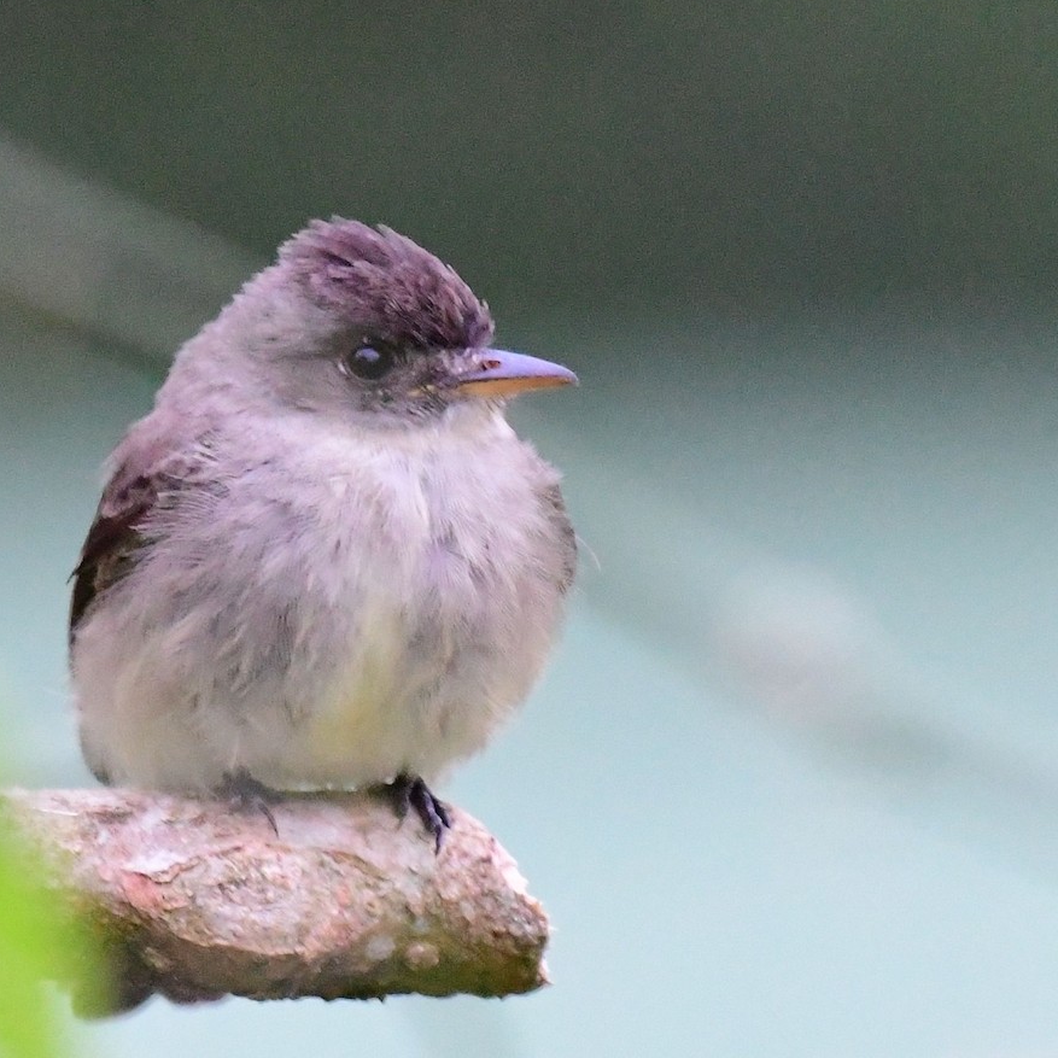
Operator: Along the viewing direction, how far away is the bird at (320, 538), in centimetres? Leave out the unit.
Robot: 31.1
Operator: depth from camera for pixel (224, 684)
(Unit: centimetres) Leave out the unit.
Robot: 31.0
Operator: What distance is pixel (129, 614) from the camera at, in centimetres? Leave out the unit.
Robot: 32.1
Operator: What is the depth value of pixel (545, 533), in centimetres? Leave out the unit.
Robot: 33.1
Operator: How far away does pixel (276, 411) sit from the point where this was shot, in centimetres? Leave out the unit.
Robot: 33.1
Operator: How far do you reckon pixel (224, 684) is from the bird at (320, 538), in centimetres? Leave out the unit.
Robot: 2.1
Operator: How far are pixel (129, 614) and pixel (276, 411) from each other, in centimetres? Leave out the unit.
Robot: 3.3
